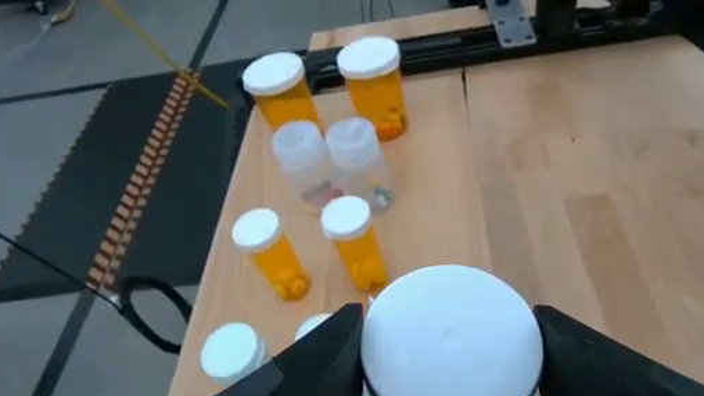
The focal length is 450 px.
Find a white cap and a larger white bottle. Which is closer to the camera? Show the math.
White cap: pixel (367, 60), depth ≈ 31.6 cm
Larger white bottle: pixel (451, 353), depth ≈ 9.4 cm
Compare the depths: 9.4 < 31.6
Closer to the camera: larger white bottle
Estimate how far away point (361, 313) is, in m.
0.10
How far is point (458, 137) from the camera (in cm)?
35.1
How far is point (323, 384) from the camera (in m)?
0.07
